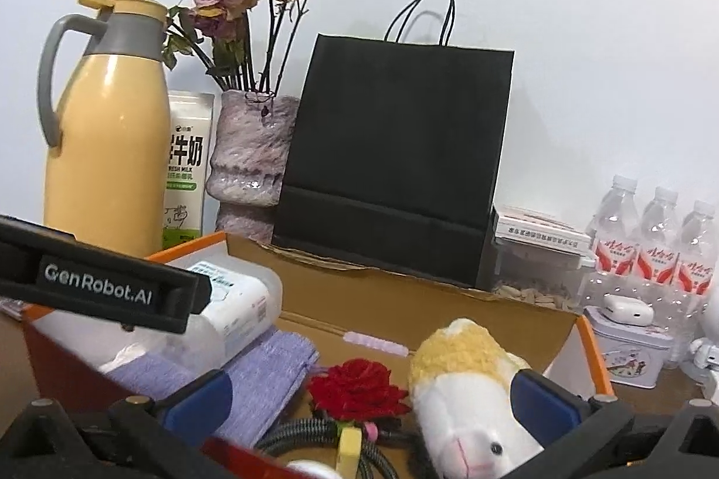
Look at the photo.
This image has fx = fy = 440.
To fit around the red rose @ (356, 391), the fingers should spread 49 mm.
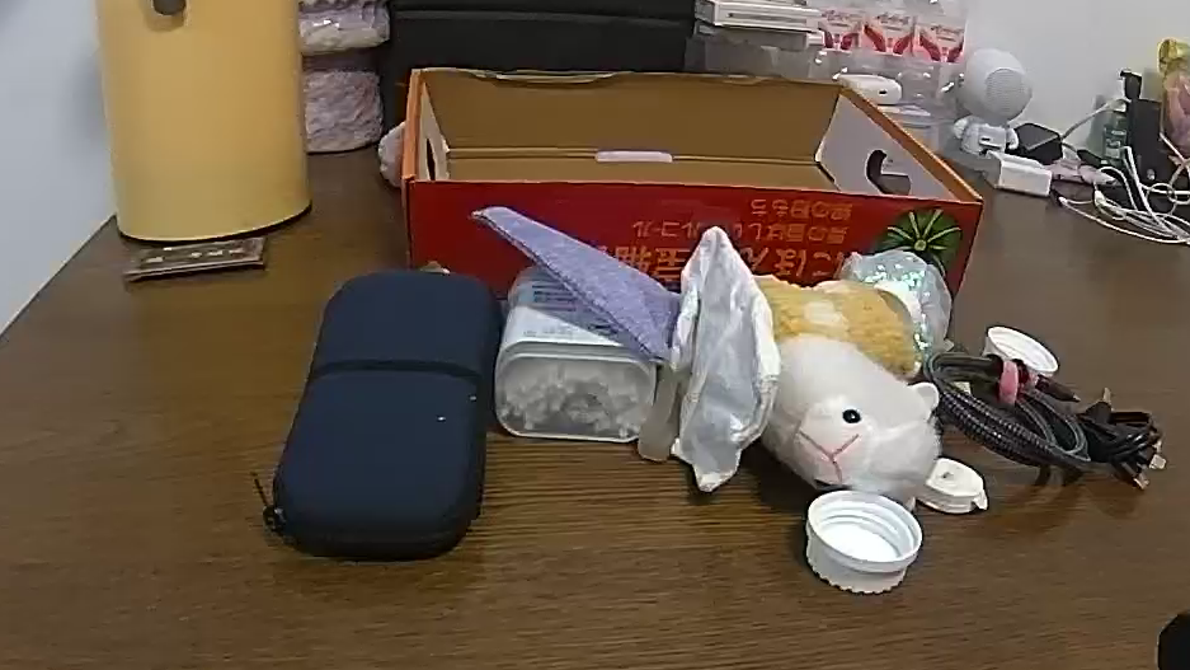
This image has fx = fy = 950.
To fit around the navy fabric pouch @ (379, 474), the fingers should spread 68 mm.
